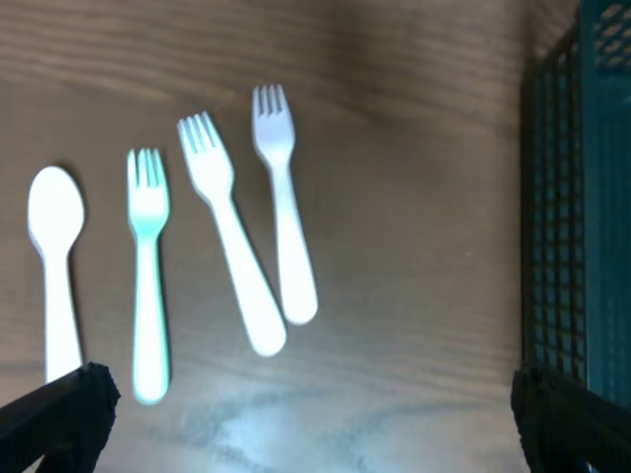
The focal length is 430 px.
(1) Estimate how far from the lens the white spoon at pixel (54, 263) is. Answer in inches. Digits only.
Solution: 10.8
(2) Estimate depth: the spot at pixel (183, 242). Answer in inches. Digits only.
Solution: 11.1
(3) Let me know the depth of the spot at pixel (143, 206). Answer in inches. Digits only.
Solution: 11.0
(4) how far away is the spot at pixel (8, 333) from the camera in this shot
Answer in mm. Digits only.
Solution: 273
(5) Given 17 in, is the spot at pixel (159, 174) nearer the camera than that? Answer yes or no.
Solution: yes
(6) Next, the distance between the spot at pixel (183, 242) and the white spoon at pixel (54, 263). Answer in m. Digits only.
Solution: 0.084
